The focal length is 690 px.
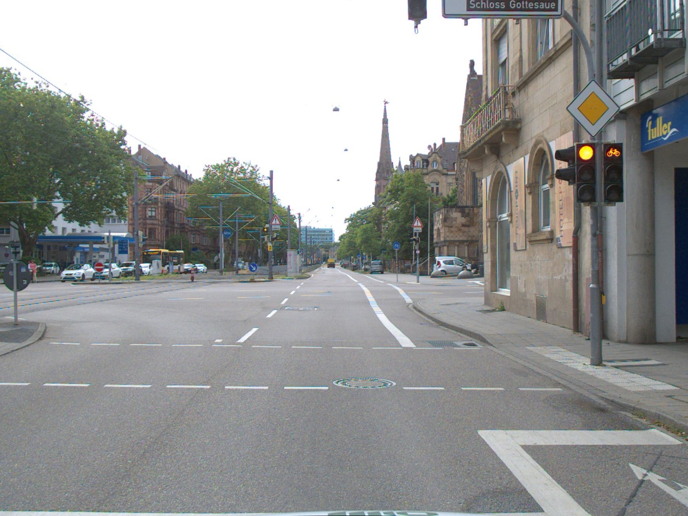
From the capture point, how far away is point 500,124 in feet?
58.2

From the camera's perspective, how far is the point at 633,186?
1219 centimetres

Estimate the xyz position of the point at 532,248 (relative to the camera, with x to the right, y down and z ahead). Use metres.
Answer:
(4.56, -0.22, 16.83)

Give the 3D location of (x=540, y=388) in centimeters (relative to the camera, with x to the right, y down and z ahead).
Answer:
(232, 147, 819)

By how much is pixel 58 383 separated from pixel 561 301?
10.3 metres

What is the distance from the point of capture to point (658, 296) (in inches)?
484

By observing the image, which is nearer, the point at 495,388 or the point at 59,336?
the point at 495,388

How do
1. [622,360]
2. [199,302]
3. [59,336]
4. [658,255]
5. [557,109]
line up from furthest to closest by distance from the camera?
[199,302], [557,109], [59,336], [658,255], [622,360]

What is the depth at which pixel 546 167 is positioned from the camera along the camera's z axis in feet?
54.4

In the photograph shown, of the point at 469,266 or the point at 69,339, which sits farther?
the point at 469,266

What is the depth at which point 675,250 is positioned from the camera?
12.3 m

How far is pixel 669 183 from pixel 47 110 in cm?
6657

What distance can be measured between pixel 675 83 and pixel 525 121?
6917mm

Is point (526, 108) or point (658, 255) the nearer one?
point (658, 255)

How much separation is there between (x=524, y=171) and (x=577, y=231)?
413 cm

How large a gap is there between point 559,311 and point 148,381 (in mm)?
9568

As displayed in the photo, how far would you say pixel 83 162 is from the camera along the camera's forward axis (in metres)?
69.8

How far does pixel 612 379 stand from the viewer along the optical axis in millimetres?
8842

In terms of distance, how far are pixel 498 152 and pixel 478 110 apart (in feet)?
4.75

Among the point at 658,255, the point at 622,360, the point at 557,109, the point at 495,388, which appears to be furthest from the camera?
the point at 557,109

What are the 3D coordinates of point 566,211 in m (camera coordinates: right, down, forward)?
(4.55, -0.90, 14.15)

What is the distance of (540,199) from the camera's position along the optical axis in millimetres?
16700

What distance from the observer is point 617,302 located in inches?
487
